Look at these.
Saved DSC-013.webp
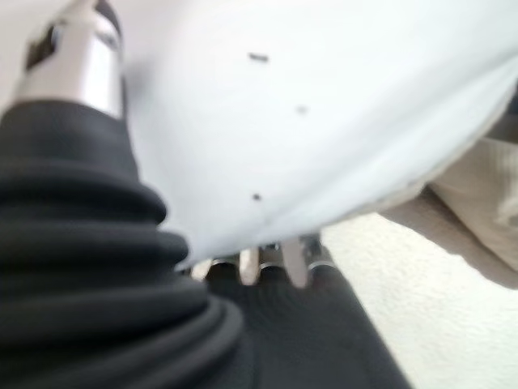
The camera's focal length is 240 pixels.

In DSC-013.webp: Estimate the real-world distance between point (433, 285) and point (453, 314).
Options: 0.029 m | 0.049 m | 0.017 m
0.049 m
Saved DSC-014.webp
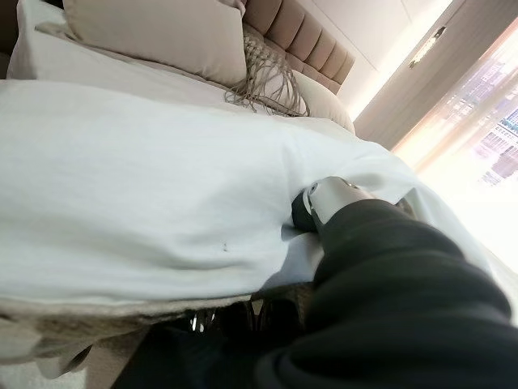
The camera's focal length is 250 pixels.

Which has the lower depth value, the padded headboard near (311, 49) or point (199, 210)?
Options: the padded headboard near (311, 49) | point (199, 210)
point (199, 210)
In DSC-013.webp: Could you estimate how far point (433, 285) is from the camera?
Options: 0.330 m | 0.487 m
0.330 m
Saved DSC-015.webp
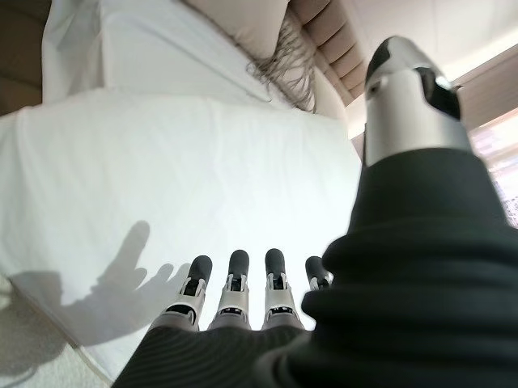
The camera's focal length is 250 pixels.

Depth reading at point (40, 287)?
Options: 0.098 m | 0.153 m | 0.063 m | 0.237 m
0.237 m
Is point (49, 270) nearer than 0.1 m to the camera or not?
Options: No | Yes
No
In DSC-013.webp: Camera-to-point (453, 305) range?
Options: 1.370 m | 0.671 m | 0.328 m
0.328 m
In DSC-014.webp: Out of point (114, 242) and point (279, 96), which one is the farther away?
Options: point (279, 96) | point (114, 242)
point (279, 96)
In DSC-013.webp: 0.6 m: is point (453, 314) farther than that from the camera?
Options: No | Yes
No
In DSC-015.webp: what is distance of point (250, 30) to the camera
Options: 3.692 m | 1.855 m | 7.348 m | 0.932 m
0.932 m
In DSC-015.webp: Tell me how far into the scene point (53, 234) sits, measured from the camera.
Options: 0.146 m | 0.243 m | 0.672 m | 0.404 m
0.243 m
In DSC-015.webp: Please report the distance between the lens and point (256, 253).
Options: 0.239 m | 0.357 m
0.357 m
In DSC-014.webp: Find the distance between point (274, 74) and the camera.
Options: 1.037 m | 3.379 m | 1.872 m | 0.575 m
1.037 m
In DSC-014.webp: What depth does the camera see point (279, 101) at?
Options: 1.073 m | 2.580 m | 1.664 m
1.073 m
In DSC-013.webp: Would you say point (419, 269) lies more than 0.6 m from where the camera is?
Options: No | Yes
No
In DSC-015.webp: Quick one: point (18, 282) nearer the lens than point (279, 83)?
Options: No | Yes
Yes
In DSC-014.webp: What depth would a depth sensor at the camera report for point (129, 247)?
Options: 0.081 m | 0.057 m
0.081 m
